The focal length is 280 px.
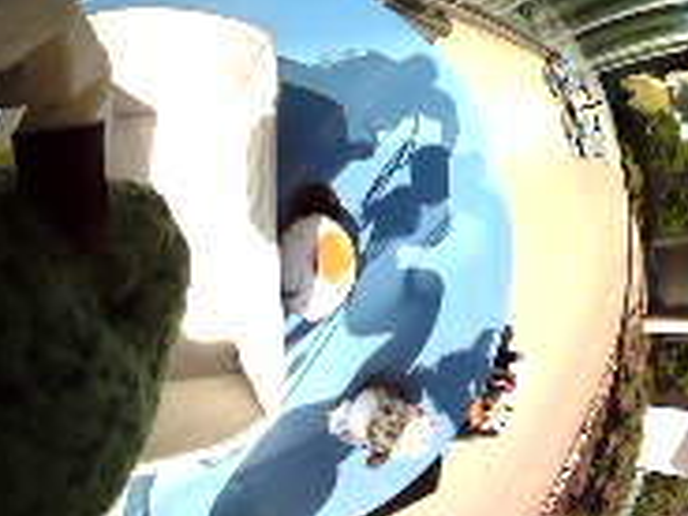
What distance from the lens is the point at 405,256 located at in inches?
18.37

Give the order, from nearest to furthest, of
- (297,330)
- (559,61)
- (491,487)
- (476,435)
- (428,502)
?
1. (297,330)
2. (476,435)
3. (428,502)
4. (491,487)
5. (559,61)

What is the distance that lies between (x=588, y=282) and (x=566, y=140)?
2.07 m

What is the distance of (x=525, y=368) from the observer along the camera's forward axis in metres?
1.58

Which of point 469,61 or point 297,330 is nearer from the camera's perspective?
point 297,330

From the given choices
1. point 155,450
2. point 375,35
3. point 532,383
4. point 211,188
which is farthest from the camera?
point 532,383

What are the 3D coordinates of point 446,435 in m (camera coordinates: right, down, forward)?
(0.210, 0.368, 0.496)

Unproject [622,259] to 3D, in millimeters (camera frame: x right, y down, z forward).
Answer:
(6229, -83, 4542)

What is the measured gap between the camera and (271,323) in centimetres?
19.8

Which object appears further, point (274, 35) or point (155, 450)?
point (274, 35)

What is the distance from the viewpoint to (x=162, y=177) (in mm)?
291

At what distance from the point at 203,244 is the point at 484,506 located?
295.6cm

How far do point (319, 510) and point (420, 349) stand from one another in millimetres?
325

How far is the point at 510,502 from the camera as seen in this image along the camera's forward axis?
195.0cm

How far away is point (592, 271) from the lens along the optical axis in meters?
3.23

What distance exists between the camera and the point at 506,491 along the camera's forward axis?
1.90 meters

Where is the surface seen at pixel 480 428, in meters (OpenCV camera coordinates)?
(0.738, 0.924, 1.271)

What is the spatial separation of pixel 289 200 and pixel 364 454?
413 millimetres

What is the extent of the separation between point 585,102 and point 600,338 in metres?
4.01

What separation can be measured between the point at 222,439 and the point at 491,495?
290.3 cm

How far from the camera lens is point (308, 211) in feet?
1.26

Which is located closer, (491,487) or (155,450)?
(155,450)

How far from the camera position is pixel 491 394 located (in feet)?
4.22
